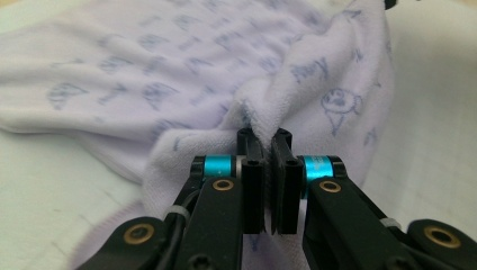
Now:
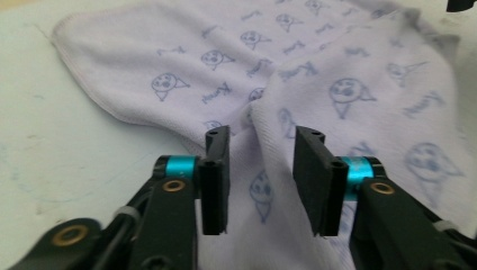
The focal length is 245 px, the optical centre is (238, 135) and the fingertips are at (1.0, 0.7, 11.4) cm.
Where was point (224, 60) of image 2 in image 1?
[122, 64]
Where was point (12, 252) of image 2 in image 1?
out of view
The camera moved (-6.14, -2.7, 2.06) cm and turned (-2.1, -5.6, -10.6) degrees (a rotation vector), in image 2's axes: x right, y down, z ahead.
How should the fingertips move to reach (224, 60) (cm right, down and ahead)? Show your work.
Match in image 1: (122, 64)
Lens distortion: small
With the camera's turn undone = (122, 64) rotated by (2.1, 5.6, 10.6) degrees = (164, 40)
Parallax in x = 164 - 224 = -60 px
Pixels from centre = 164 - 238 = -74 px
Depth = (focal length × move right - pixels from centre × move ahead) / parallax = (245 × (-6.14) - (-74) × 2.06) / (-60) = (-1504.3 - (-152.44)) / (-60) = -1351.86 / (-60) = 22.5 cm
Right of the camera = (x - centre x) × depth / focal length = (224 - 238) × 22.5 / 245 = -1.3 cm
Down from the camera = (y - centre y) × depth / focal length = (60 - 135) × 22.5 / 245 = -6.9 cm
Offset = (right, down, depth) - fingertips = (-1.3, -6.9, 22.5) - (1.0, 0.7, 11.4) = (-2.3, -7.6, 11.1) cm
Would the fingertips close on that exact spot? no
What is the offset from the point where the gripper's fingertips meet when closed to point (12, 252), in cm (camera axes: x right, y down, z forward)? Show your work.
Match in image 1: out of view, so can't triangulate
Estimated depth ≈ 13.0 cm
Right of the camera = (x - centre x) × depth / focal length = (12 - 238) × 13.0 / 245 = -12.0 cm
Down from the camera = (y - centre y) × depth / focal length = (252 - 135) × 13.0 / 245 = 6.2 cm
Offset = (right, down, depth) - fingertips = (-12.0, 6.2, 13.0) - (1.0, 0.7, 11.4) = (-13.0, 5.5, 1.6) cm
Would the fingertips close on that exact spot? no
